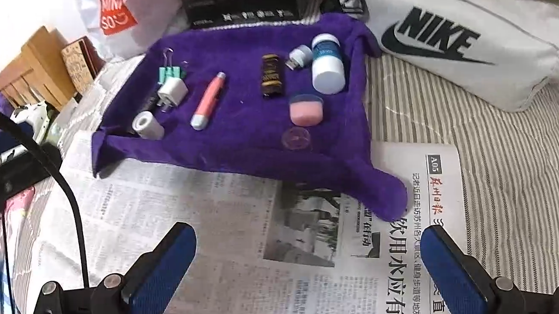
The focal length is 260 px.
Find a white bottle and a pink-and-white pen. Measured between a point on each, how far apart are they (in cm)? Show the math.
White bottle: at (328, 64), depth ≈ 27.2 cm
Pink-and-white pen: at (201, 116), depth ≈ 28.2 cm
Offset across the image ≈ 15.3 cm
Depth offset = 28.2 - 27.2 = 1.0 cm
Distance = √(offset across the image² + depth offset²) = √(15.3² + 1.0²) = 15.3 cm
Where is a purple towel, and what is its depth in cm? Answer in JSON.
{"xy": [242, 137], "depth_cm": 27.3}
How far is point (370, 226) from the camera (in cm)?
21.3
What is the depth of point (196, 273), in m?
0.200
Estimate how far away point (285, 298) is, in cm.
18.5
